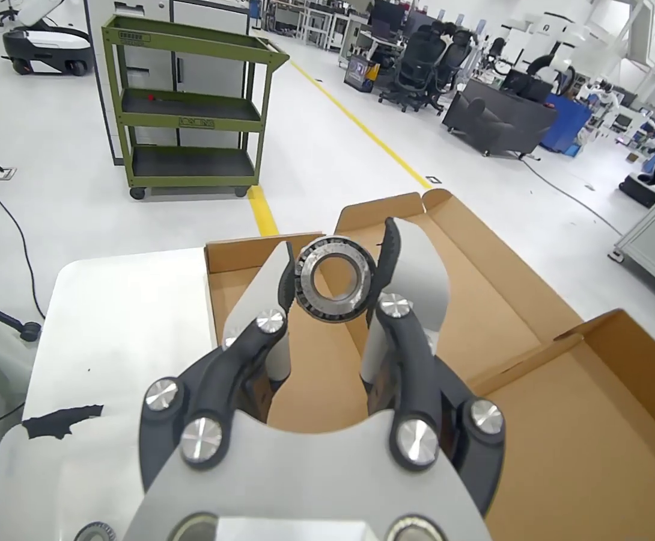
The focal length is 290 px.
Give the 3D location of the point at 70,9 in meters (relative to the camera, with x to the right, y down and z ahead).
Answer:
(-2.929, -2.924, 2.665)

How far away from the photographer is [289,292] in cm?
11.2

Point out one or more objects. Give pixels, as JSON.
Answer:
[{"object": "bearing", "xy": [335, 287]}, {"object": "metal ring", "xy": [309, 280]}]

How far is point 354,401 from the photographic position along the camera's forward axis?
40.5 cm

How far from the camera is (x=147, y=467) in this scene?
2.46 inches

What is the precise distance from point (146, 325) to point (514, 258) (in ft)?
1.871

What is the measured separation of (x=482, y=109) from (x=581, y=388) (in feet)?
11.157

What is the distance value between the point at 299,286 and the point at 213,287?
39.8 centimetres

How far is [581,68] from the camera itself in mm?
4309

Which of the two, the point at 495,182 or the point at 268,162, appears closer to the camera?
the point at 268,162

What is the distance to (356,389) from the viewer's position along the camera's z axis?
16.38 inches

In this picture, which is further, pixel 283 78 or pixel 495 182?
pixel 283 78

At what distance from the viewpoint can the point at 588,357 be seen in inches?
11.99

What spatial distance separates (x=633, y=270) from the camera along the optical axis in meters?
2.148

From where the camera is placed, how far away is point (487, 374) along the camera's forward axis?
37.8 centimetres

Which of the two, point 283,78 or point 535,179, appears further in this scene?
point 283,78

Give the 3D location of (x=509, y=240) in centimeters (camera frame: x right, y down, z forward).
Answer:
(129.1, -20.8, 201.9)

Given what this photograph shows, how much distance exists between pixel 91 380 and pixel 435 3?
7.885m
